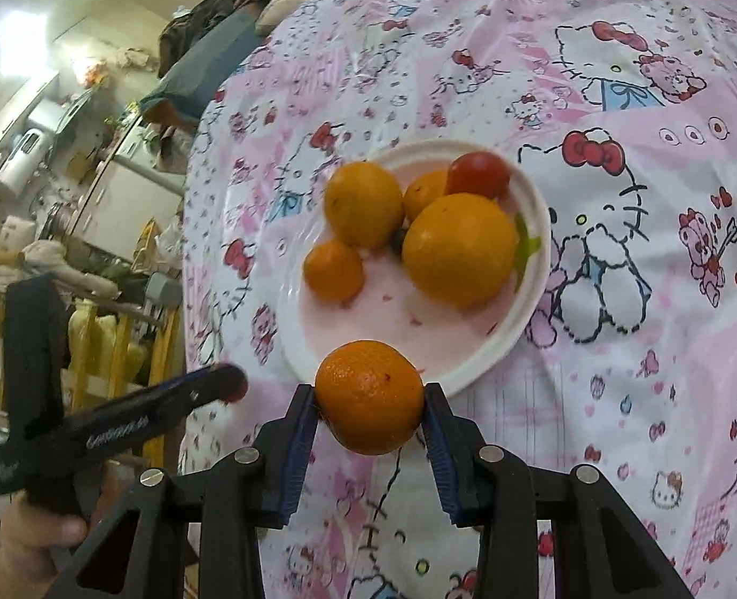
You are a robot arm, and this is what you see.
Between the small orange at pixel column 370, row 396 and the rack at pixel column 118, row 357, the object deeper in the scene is the rack.
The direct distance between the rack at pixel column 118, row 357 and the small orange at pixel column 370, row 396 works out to 1.673 metres.
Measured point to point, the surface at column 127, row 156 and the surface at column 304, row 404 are 2.820 metres apart.
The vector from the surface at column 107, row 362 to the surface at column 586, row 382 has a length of 1.881 metres.
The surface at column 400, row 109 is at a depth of 0.265 metres.
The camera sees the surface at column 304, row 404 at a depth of 0.104 metres.
